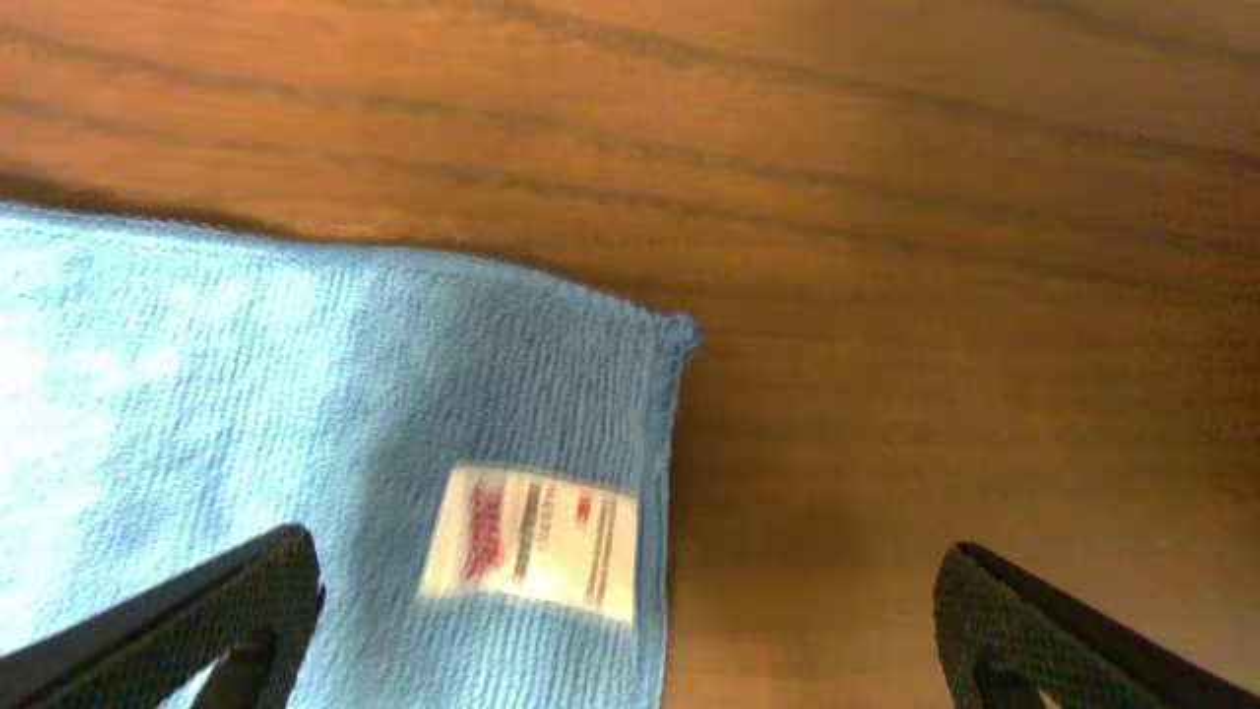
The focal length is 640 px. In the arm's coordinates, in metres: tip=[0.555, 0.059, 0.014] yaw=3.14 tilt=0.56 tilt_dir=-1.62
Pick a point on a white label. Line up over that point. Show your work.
White label: at (536, 534)
Going straight down, the gripper lands at: (620, 562)
Error right in the image ≈ -0.015 m
Error up in the image ≈ 0.005 m
Image right, in the arm's axes = (cos(yaw), sin(yaw)) = (cos(3.14), sin(3.14)) = (-1.000, 0.002)
Image up, in the arm's axes = (-sin(yaw), cos(yaw)) = (-0.002, -1.000)
Move = error right × image right + error up × image up = -0.015 × (-1.000, 0.002) + 0.005 × (-0.002, -1.000) = (0.015, -0.005) m
Target = tip + move = (0.555, 0.059) + (0.015, -0.005) = (0.570, 0.054) m
Distance to move = √(0.015² + (-0.005)²) = 0.016 m
Lined up already (within 0.02 m)? 0.016 < 0.02, so yes
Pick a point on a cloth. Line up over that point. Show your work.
Cloth: at (256, 383)
Going straight down, the gripper lands at: (620, 562)
Error right in the image ≈ -0.066 m
Error up in the image ≈ 0.031 m
Image right, in the arm's axes = (cos(yaw), sin(yaw)) = (cos(3.14), sin(3.14)) = (-1.000, 0.002)
Image up, in the arm's axes = (-sin(yaw), cos(yaw)) = (-0.002, -1.000)
Move = error right × image right + error up × image up = -0.066 × (-1.000, 0.002) + 0.031 × (-0.002, -1.000) = (0.066, -0.031) m
Target = tip + move = (0.555, 0.059) + (0.066, -0.031) = (0.621, 0.028) m
Distance to move = √(0.066² + (-0.031)²) = 0.073 m
Lined up already (within 0.02 m)? 0.073 ≥ 0.02, so no
